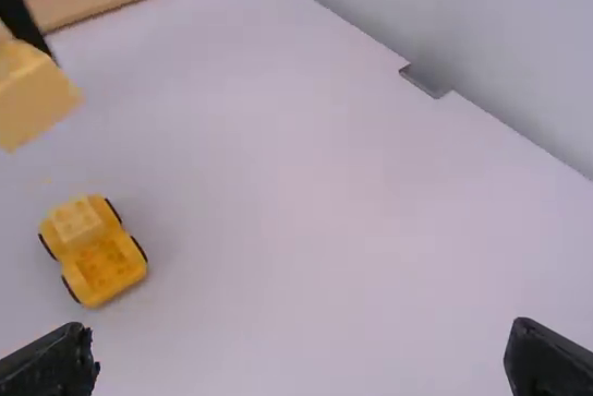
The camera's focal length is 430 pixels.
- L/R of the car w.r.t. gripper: Left.
